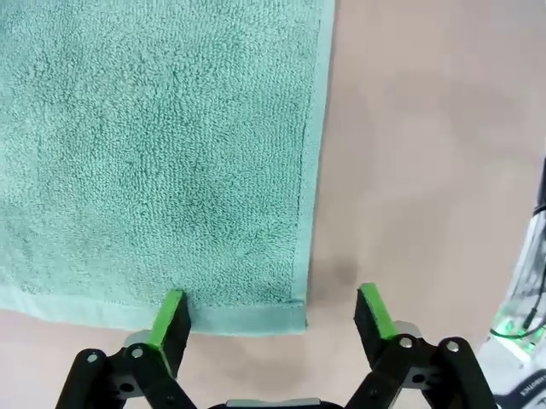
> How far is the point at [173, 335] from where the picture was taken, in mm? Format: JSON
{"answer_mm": 112}
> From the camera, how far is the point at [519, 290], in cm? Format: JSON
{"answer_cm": 36.8}
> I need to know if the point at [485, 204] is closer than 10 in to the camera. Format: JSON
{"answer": true}
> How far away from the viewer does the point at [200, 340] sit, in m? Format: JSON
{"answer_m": 0.156}
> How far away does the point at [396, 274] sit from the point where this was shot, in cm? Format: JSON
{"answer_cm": 15.6}
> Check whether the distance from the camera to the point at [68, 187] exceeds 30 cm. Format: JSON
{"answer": false}
